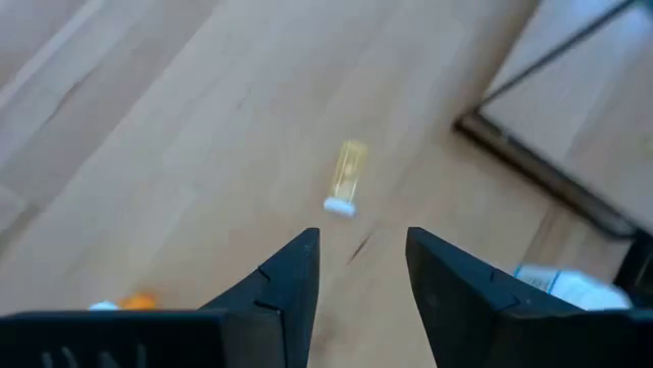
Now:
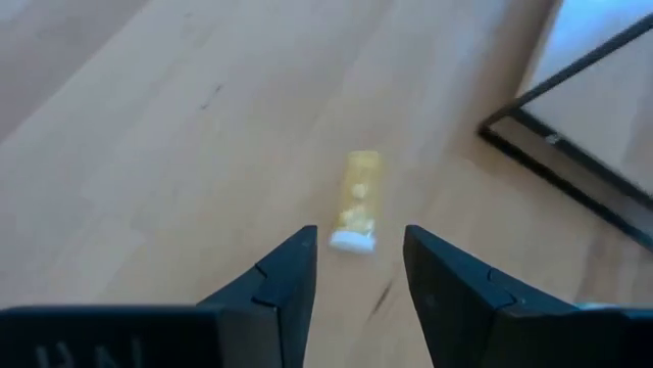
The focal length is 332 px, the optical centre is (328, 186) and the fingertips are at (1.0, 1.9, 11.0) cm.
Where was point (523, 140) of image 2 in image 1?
[488, 134]
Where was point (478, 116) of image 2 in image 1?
[455, 109]
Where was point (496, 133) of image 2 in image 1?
[467, 126]
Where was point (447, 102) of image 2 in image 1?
[430, 99]
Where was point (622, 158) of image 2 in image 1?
[567, 153]
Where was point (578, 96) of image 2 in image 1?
[534, 100]
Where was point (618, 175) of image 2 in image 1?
[559, 166]
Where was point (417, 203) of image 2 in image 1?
[393, 182]
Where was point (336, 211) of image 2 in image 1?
[329, 185]
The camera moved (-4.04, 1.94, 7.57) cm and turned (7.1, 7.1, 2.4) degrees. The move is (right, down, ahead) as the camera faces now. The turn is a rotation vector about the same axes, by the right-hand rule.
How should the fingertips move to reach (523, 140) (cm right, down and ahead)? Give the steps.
Match in image 1: (488, 134)
Lens distortion: small
Without the rotation = (488, 134) rotated by (-7.1, -7.1, -2.4) degrees = (437, 172)
Shift in x = 437 - 523 = -86 px
Pixels from centre = 437 - 328 = 109 px
Depth = (focal length * move right - pixels from centre * move ahead) / shift = (332 * (-4.04) - 109 * 7.57) / (-86) = (-1341.28 - 825.13) / (-86) = -2166.41 / (-86) = 25.2 cm
Right of the camera: about 15.0 cm
Down from the camera: about -3.5 cm
From the fingertips = (right, down, depth) - fingertips = (15.0, -3.5, 25.2) - (1.0, 1.9, 11.0) = (14.0, -5.4, 14.2) cm
Between the fingers? no
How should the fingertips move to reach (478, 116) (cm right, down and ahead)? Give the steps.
Match in image 1: (455, 109)
Lens distortion: small
Without the rotation = (455, 109) rotated by (-7.1, -7.1, -2.4) degrees = (405, 149)
Shift in x = 405 - 478 = -73 px
Pixels from centre = 405 - 328 = 77 px
Depth = (focal length * move right - pixels from centre * move ahead) / shift = (332 * (-4.04) - 77 * 7.57) / (-73) = (-1341.28 - 582.89) / (-73) = -1924.17 / (-73) = 26.4 cm
Right of the camera: about 11.9 cm
Down from the camera: about -5.7 cm
From the fingertips = (right, down, depth) - fingertips = (11.9, -5.7, 26.4) - (1.0, 1.9, 11.0) = (10.9, -7.6, 15.4) cm
Between the fingers? no
